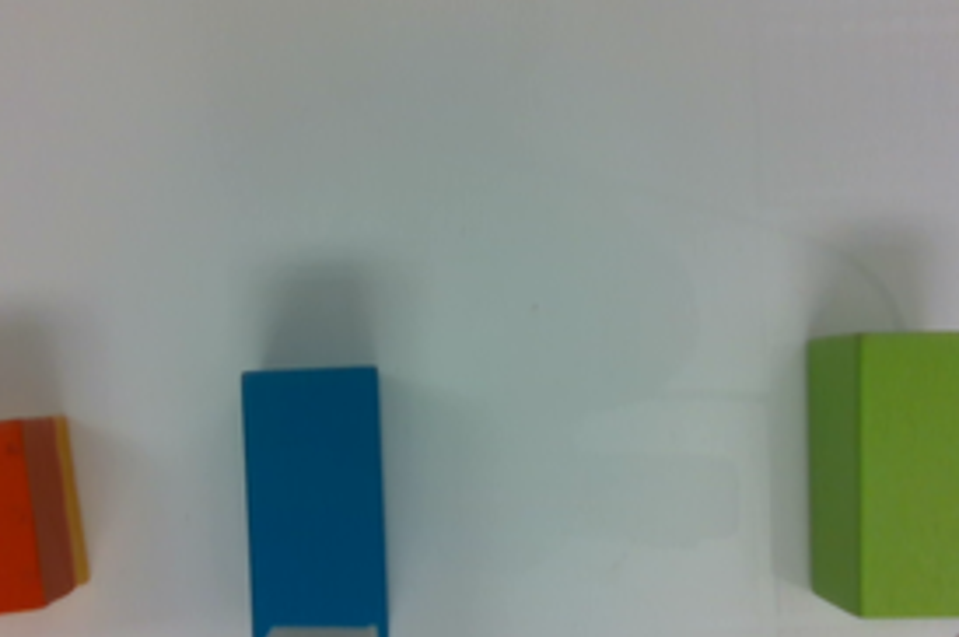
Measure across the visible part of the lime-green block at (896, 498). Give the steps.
Actual size ≈ 6.0 cm
Edge pixels: (896, 334), (896, 617)
Apparent size = 617 − 334 = 283 px
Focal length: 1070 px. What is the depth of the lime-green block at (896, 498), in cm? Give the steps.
Depth = focal length × actual size / apparent size = 1070 × 6.0 / 283 = 22.7 cm
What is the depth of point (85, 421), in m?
0.253
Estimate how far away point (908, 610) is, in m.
0.228
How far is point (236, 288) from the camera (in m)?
0.253
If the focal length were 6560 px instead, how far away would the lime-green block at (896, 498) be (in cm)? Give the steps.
Depth = focal length × actual size / apparent size = 6560 × 6.0 / 283 = 139.1 cm
